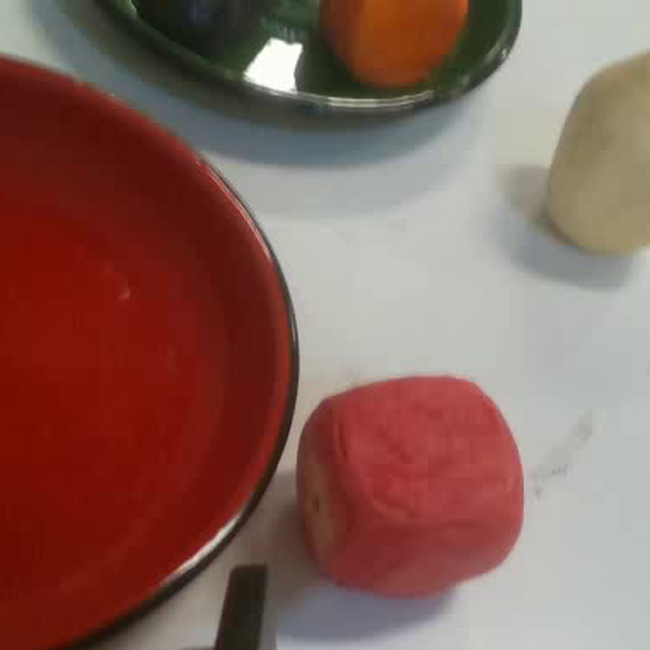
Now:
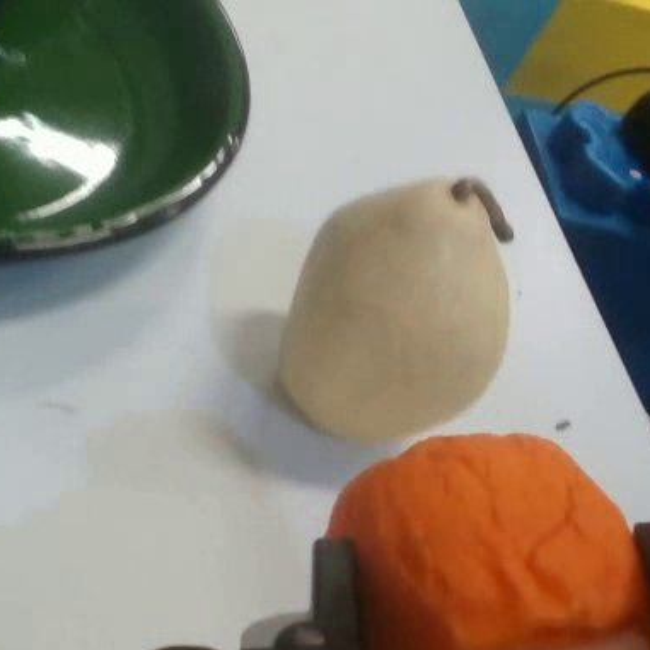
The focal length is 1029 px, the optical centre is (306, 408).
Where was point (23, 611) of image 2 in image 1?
[385, 341]
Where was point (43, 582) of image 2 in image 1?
[395, 326]
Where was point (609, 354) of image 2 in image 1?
out of view
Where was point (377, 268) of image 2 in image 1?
[626, 109]
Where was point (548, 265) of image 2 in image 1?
out of view
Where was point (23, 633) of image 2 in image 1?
[386, 353]
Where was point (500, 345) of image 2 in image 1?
out of view
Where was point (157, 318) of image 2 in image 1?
[454, 167]
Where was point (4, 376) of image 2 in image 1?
[357, 202]
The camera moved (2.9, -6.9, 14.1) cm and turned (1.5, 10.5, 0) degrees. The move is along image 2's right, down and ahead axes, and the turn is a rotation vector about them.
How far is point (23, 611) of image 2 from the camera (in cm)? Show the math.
Match in image 1: (385, 341)
Lens distortion: small
With the camera's turn undone = (385, 341) rotated by (-1.5, -10.5, 0) degrees = (196, 368)
Shift in y = 368 - 611 = -243 px
Pixels from centre = 368 - 408 = -40 px
Depth = (focal length * move down - pixels from centre * move ahead) / shift = (1029 * (-6.9) - (-40) * 14.1) / (-243) = (-7100.1 - (-564)) / (-243) = -6536.1 / (-243) = 26.9 cm
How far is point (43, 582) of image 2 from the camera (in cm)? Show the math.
Match in image 1: (395, 326)
Lens distortion: small
With the camera's turn undone = (395, 326) rotated by (-1.5, -10.5, 0) degrees = (206, 353)
Shift in y = 353 - 582 = -229 px
Pixels from centre = 353 - 408 = -55 px
Depth = (focal length * move down - pixels from centre * move ahead) / shift = (1029 * (-6.9) - (-55) * 14.1) / (-229) = (-7100.1 - (-775.5)) / (-229) = -6324.6 / (-229) = 27.6 cm
